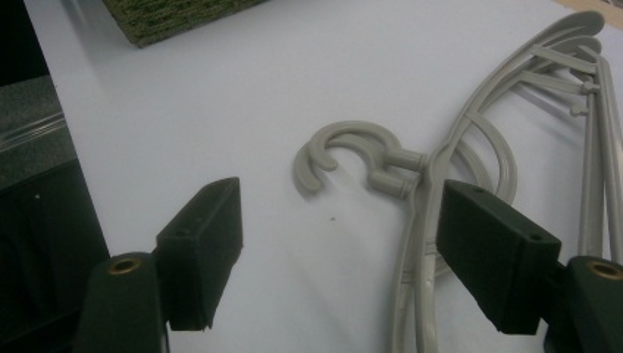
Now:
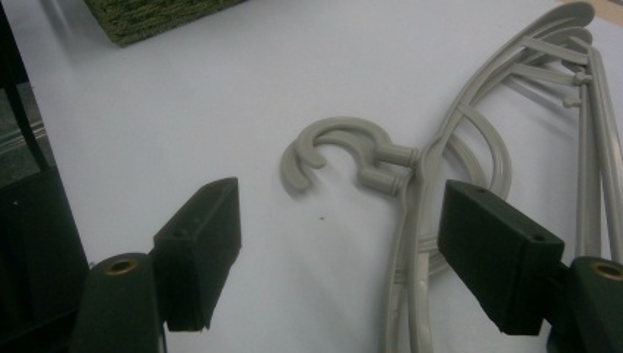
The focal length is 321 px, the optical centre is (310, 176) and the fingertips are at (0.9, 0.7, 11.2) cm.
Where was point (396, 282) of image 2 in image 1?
[404, 282]
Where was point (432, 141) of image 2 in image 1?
[441, 147]
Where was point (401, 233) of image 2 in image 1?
[409, 235]
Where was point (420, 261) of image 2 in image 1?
[427, 262]
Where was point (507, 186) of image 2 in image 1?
[513, 191]
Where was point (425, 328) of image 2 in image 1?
[430, 327]
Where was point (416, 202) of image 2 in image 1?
[424, 205]
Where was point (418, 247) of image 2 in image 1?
[425, 249]
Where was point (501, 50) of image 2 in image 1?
[511, 58]
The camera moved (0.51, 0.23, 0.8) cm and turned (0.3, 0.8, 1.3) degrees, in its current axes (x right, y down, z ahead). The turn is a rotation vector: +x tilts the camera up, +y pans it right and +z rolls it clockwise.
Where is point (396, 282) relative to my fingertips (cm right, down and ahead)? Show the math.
In image 1: (404, 282)
Lens distortion: small
Without the rotation = (404, 282) rotated by (-0.3, -0.8, -1.3) degrees = (402, 281)
Parallax in x = 402 - 396 = 6 px, too small to triangulate
Estimated depth ≈ 17.2 cm
Right of the camera = (x - centre x) × depth / focal length = (396 - 310) × 17.2 / 321 = 4.6 cm
Down from the camera = (y - centre y) × depth / focal length = (282 - 176) × 17.2 / 321 = 5.7 cm
Offset = (right, down, depth) - fingertips = (4.6, 5.7, 17.2) - (0.9, 0.7, 11.2) = (3.7, 5.0, 6.0) cm
If I closed now, would that point be between the fingertips? no
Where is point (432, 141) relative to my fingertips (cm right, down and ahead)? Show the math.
In image 1: (441, 147)
Lens distortion: small
Without the rotation = (441, 147) rotated by (-0.3, -0.8, -1.3) degrees = (435, 146)
Parallax in y = 146 - 141 = 5 px, too small to triangulate
Estimated depth ≈ 20.5 cm
Right of the camera = (x - centre x) × depth / focal length = (432 - 310) × 20.5 / 321 = 7.8 cm
Down from the camera = (y - centre y) × depth / focal length = (141 - 176) × 20.5 / 321 = -2.2 cm
Offset = (right, down, depth) - fingertips = (7.8, -2.2, 20.5) - (0.9, 0.7, 11.2) = (6.9, -2.9, 9.3) cm
If I closed now, would that point be between the fingertips? no
